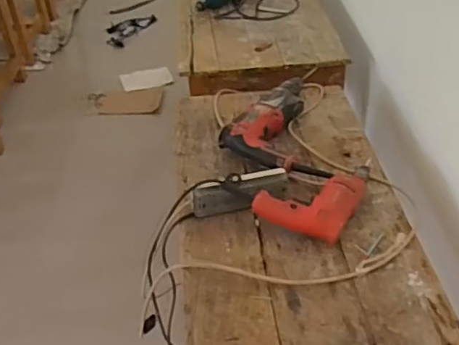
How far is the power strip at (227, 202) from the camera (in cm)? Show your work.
Opposite edges: (192, 204), (287, 180)
Real size ≈ 19.0 cm
Size in pixels = √((287 - 192)² + (204 - 180)²) = 98 px
Focal length ≈ 560 px
Depth = focal length × real size / size in pixels = 560 × 19.0 / 98 = 108.6 cm
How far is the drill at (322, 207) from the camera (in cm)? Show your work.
Opposite edges: (251, 203), (359, 203)
Real size ≈ 21.6 cm
Size in pixels = 359 - 251 = 108 px
Depth = focal length × real size / size in pixels = 560 × 21.6 / 108 = 112.0 cm
